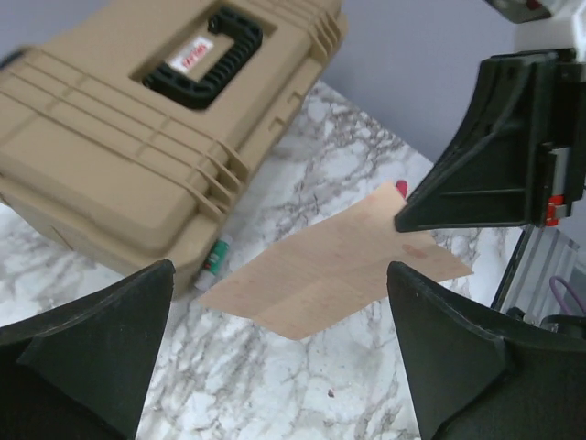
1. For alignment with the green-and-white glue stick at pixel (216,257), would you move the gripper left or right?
left
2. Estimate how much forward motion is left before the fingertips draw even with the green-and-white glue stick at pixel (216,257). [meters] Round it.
0.19 m
